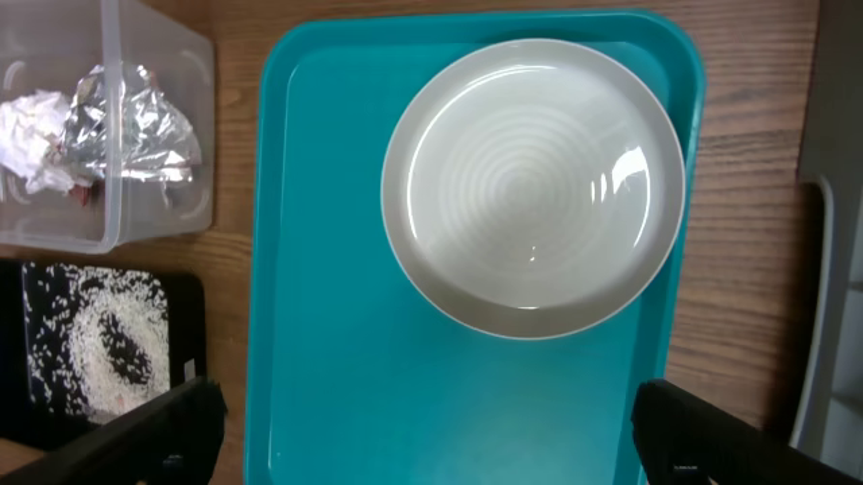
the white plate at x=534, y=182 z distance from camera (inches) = 11.3
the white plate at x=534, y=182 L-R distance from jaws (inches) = right by 2.7
